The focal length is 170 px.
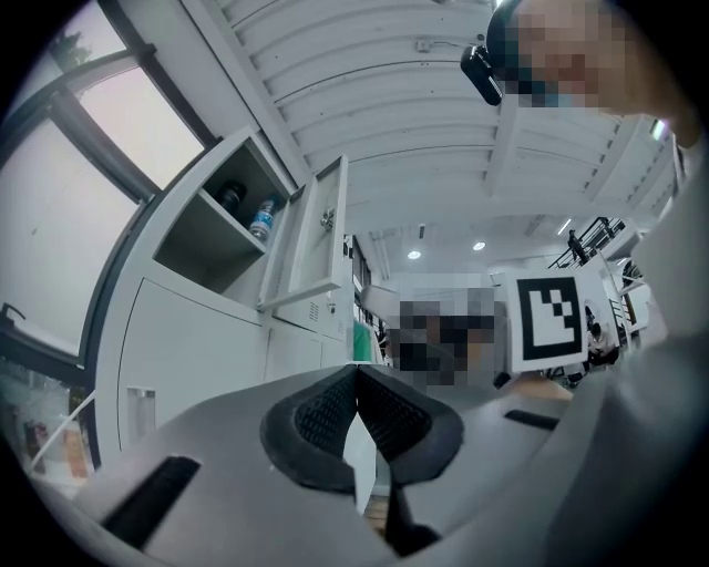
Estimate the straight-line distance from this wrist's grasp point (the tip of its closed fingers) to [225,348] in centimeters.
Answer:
30.2

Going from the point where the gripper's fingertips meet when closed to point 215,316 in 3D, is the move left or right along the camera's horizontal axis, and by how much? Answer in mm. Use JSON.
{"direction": "left", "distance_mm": 265}

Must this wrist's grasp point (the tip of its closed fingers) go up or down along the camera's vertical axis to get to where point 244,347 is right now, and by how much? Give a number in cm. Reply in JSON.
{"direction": "down", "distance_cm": 8.3}

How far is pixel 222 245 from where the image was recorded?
42.2 cm

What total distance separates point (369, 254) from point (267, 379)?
5679 mm

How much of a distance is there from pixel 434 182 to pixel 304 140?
1.339 meters

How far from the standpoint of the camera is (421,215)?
1.699 m

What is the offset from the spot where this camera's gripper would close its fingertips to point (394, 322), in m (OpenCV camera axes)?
(0.021, -0.022, 0.015)

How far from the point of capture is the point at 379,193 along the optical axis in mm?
1691

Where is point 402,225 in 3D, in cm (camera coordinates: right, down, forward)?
(50.1, -62.6, 174.4)

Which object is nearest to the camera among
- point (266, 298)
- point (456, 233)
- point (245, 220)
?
point (266, 298)

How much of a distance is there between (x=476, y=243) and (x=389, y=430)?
648.9 cm

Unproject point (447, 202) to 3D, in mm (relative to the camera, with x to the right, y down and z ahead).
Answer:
(991, -886, 1610)

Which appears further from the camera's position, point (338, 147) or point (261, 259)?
point (338, 147)

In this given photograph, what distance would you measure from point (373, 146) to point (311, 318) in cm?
151.4

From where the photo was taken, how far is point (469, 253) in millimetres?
5313

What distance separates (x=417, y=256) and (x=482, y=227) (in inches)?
94.34

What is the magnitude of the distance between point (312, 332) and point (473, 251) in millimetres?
6468

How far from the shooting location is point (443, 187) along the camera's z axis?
5.075 ft

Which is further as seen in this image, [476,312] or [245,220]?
[245,220]

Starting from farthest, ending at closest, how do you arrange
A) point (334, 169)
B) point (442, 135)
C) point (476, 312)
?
point (442, 135) > point (334, 169) > point (476, 312)

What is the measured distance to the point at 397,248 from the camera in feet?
18.576

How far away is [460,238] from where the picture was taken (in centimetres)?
488.0

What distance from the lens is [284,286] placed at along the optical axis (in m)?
0.311

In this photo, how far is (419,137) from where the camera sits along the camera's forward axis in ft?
3.699

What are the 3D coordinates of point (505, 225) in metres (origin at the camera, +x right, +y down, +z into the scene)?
(4.302, -1.653, 3.758)

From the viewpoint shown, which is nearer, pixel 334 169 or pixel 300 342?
pixel 334 169
